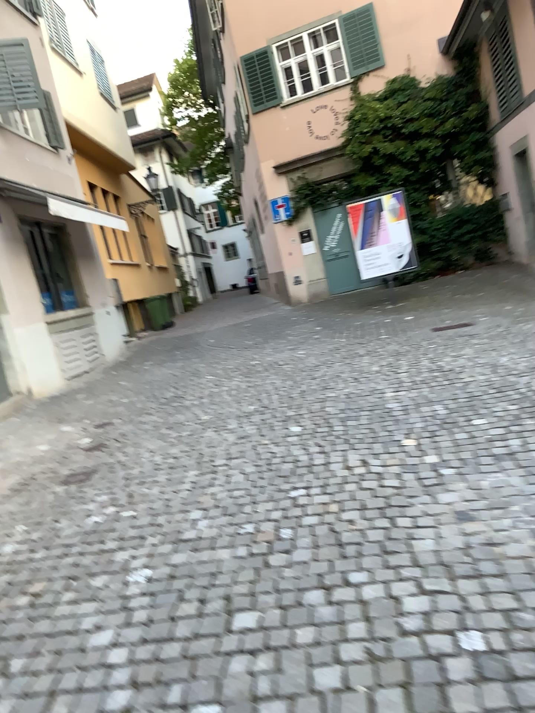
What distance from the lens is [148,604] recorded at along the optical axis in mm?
2500

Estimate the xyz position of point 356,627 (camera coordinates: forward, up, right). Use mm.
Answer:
(2100, -987, 321)

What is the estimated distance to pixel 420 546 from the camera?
8.39 feet

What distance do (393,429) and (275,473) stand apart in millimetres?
953

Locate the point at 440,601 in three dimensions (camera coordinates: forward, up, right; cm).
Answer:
(216, -92, 63)

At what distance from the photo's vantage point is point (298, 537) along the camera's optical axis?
283 cm

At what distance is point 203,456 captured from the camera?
428 centimetres

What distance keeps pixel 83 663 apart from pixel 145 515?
1.23 metres

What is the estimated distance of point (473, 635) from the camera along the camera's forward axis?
1963mm

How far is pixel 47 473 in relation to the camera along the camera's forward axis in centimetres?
443

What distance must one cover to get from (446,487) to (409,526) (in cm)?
46

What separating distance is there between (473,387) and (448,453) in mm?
1343

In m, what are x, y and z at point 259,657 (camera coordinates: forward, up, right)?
(2.04, -1.07, -0.02)

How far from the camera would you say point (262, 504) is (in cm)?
328

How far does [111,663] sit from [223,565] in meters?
0.67

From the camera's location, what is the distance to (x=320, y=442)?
13.5ft

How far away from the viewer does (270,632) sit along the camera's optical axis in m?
2.16
